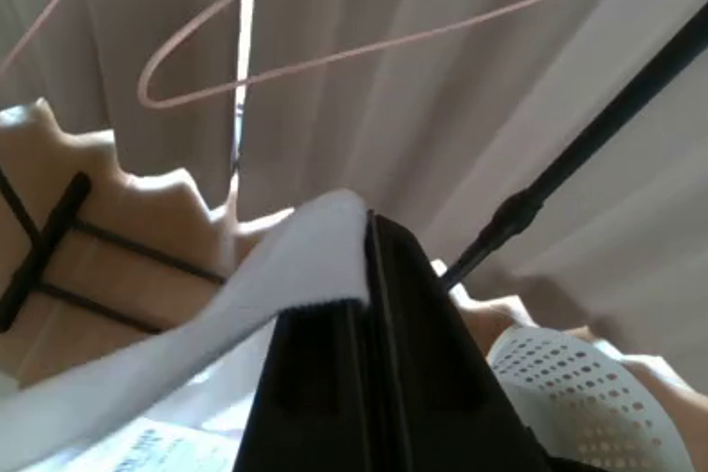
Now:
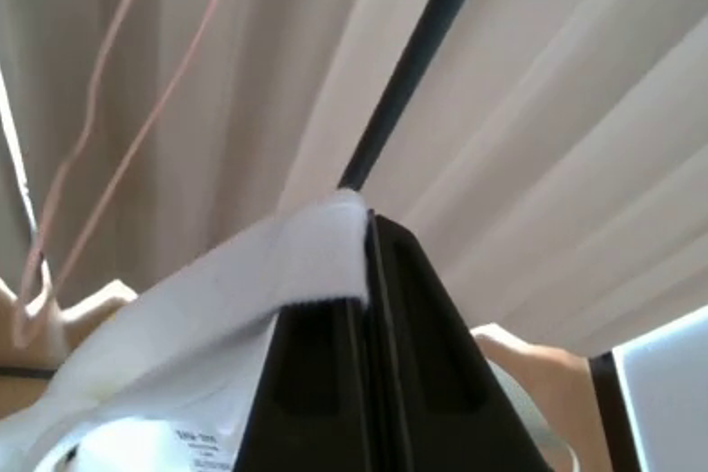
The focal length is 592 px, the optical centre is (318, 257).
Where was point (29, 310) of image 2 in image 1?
[211, 216]
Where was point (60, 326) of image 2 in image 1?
[232, 238]
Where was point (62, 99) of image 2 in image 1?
[296, 26]
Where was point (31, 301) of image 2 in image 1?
[215, 208]
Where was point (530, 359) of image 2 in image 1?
[694, 408]
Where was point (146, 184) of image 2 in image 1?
[348, 123]
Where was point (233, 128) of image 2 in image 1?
[446, 86]
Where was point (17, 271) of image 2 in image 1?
[212, 177]
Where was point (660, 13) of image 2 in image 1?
out of view
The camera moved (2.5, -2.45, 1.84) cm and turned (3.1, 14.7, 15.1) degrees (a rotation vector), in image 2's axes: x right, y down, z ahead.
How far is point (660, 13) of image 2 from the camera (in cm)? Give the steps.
Match in image 1: out of view, so can't triangulate
Depth ≈ 66.0 cm
